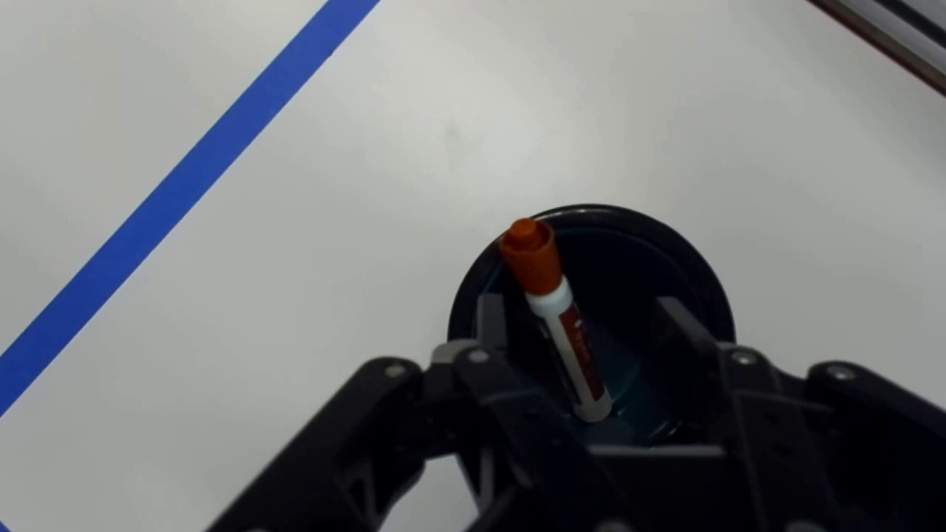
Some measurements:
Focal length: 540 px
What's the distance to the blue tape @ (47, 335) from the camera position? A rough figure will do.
0.29 metres
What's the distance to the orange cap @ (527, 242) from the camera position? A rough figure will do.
0.18 metres
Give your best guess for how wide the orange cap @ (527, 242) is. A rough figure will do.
0.02 metres
